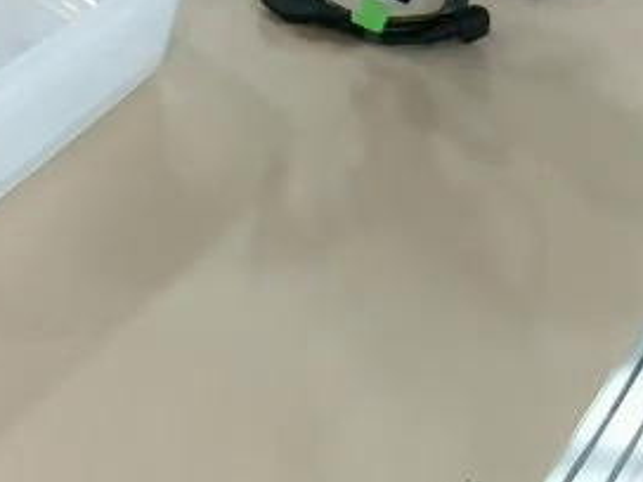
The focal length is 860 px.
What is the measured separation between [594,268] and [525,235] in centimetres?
5.2

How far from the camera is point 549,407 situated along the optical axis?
1.612 ft

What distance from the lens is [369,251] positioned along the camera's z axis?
52.2cm

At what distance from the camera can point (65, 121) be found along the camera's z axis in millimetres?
488

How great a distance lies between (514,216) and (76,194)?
0.927 feet

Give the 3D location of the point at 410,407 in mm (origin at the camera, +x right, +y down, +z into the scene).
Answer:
(51, 92, 471)

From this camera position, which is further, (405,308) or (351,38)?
(351,38)

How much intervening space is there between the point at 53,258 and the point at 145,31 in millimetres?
146

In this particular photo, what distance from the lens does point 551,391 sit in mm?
497

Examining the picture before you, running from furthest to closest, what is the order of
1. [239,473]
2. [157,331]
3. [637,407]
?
1. [637,407]
2. [157,331]
3. [239,473]

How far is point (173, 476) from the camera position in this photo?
0.419m

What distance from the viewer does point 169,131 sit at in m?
0.541

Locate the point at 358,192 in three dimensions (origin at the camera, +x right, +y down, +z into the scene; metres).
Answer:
(0.024, -0.031, 0.546)

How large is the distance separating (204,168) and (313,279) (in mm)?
100

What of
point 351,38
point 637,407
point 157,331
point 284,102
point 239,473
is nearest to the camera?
point 239,473

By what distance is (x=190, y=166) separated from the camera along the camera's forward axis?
52.9 cm

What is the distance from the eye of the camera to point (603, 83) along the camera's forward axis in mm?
666

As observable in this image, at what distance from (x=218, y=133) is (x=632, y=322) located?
0.296 m

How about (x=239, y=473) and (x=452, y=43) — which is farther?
(x=452, y=43)

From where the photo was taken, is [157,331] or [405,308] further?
[405,308]

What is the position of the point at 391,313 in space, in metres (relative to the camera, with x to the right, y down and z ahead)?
(0.041, 0.042, 0.501)

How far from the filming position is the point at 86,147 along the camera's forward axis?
519 millimetres

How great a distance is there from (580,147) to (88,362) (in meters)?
0.387
